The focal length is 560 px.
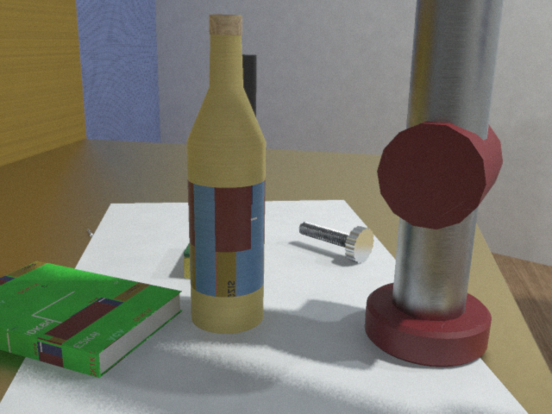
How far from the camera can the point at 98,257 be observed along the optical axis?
74.1cm

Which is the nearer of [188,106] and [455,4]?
[455,4]

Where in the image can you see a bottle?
(226,193)

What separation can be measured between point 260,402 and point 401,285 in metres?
0.172

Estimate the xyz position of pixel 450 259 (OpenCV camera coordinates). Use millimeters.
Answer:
(156, 47, 500)

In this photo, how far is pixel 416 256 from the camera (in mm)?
508

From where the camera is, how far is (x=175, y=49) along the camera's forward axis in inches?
166.31

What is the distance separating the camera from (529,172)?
2879 mm

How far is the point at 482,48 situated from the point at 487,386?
283 millimetres

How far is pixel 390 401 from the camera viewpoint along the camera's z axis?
0.457 m

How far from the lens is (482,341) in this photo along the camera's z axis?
51.3 cm

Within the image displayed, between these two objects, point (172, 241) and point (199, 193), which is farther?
point (172, 241)

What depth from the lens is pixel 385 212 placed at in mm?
961

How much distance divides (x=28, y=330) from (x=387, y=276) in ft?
1.353

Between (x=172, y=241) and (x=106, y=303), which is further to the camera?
(x=172, y=241)

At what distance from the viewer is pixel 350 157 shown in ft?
4.620

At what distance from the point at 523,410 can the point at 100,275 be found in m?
0.442

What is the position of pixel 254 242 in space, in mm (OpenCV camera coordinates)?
(-20, 35, 543)
